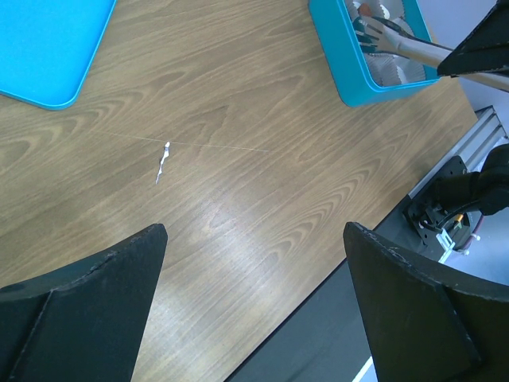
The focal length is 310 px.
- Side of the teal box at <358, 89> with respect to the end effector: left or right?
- Pretty sure it's right.
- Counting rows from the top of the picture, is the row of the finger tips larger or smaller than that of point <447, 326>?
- The row number is smaller for the finger tips.
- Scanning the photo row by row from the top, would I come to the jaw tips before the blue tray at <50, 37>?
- No.
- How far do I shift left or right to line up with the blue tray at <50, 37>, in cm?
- Maybe 19.9 centimeters left.
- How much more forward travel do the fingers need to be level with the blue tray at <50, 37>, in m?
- The blue tray at <50, 37>: 0.227 meters.
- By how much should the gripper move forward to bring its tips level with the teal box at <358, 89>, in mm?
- About 307 millimeters.
